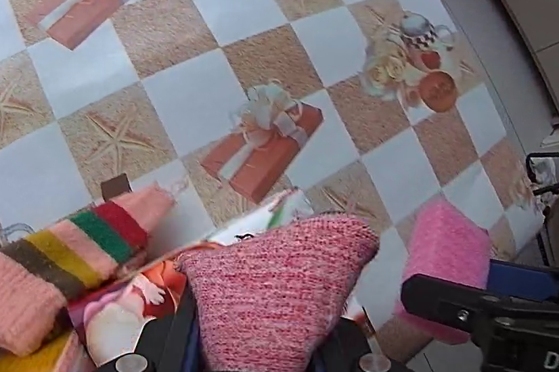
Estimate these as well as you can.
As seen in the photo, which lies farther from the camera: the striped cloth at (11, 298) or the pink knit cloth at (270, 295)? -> The striped cloth, by depth.
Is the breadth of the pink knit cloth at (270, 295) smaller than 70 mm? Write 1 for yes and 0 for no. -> 1
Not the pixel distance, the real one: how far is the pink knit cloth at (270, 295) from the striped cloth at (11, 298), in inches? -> About 7.2 in.
